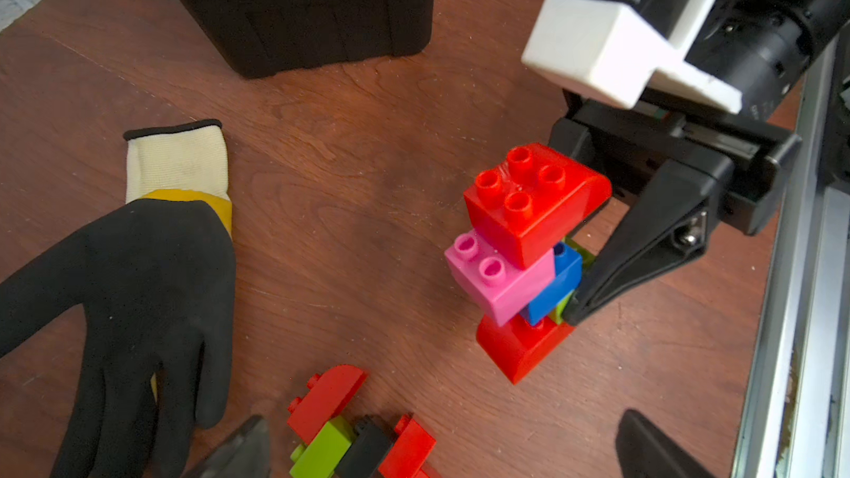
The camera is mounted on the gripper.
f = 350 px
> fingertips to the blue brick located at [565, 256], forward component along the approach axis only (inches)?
Roughly 2.2 in
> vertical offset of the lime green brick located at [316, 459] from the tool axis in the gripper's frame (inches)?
4.6 in down
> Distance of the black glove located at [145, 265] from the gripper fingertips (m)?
Roughly 0.268 m
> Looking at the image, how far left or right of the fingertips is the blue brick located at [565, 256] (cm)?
4.6 cm to the right
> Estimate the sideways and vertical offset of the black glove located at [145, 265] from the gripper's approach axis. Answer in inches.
8.5 in to the left / 2.0 in down
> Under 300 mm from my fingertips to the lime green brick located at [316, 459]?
Yes
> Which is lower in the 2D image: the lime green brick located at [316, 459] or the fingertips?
The lime green brick located at [316, 459]
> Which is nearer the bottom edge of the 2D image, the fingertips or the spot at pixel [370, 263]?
The fingertips
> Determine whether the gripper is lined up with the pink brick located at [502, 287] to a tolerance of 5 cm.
Yes
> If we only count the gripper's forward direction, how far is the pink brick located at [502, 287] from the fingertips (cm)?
Roughly 3.4 cm
